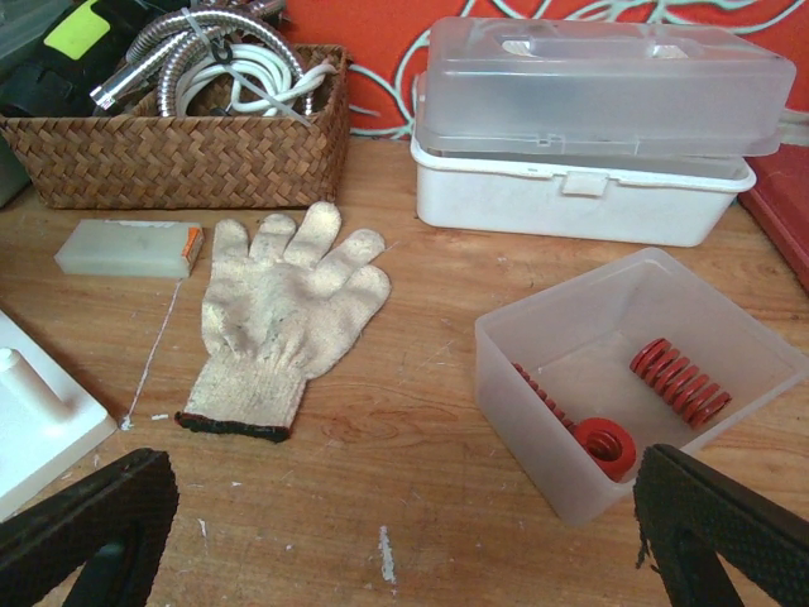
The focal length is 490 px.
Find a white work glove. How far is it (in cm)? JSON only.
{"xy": [287, 306], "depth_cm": 33.0}
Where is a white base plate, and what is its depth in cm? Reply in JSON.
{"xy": [38, 452], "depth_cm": 26.2}
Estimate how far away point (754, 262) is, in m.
0.416
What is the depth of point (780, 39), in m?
0.461
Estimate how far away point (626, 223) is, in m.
0.407
